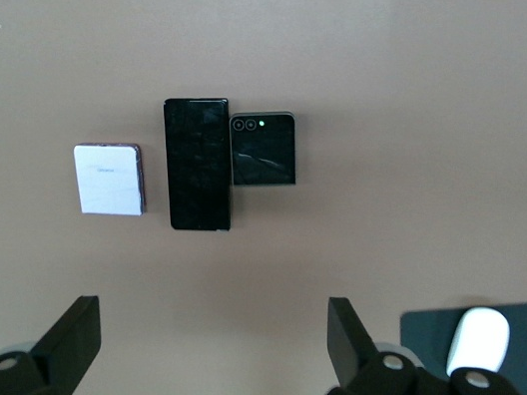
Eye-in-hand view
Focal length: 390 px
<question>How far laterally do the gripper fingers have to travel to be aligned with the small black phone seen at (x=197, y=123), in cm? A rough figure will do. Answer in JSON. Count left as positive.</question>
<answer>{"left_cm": 4}</answer>
